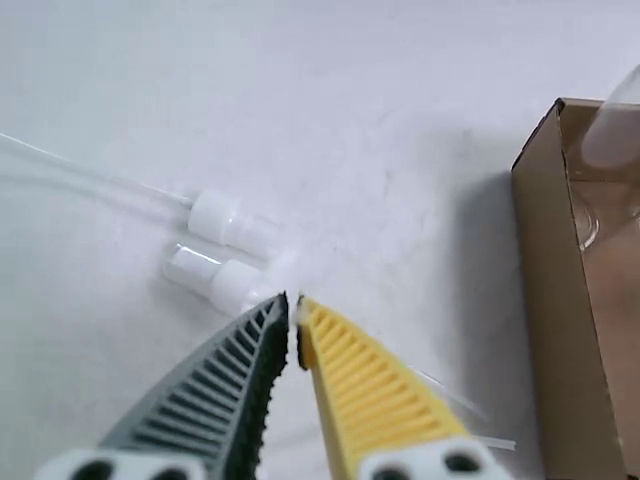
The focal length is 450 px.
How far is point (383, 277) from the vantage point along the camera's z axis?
0.716 ft

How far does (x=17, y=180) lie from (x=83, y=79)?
8.2 centimetres

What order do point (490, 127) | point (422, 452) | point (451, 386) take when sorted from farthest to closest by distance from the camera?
point (490, 127) > point (451, 386) > point (422, 452)

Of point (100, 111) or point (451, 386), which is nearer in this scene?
point (451, 386)

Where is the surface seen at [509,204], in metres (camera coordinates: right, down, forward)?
(0.100, -0.021, 0.239)

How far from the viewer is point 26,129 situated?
0.269 m

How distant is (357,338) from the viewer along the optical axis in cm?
12.1

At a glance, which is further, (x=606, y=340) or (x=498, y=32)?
(x=498, y=32)

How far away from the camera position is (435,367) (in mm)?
198

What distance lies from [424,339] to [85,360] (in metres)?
0.151

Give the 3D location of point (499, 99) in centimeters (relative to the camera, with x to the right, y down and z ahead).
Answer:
(10.7, -8.7, 27.2)

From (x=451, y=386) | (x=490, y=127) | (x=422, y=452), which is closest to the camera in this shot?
(x=422, y=452)

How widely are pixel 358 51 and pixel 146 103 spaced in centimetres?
13.8

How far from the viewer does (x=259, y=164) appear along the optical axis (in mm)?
253

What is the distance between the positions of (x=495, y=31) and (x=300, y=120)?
5.70 inches

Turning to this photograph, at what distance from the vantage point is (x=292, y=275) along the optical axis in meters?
0.219

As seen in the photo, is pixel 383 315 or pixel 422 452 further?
pixel 383 315

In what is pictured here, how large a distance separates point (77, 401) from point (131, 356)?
2.7 centimetres

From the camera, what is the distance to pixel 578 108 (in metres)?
0.202

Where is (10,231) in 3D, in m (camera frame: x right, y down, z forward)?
(-0.160, -0.007, 0.234)

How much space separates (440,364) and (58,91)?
0.276m

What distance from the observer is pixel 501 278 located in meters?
0.219

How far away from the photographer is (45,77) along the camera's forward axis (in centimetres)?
29.0
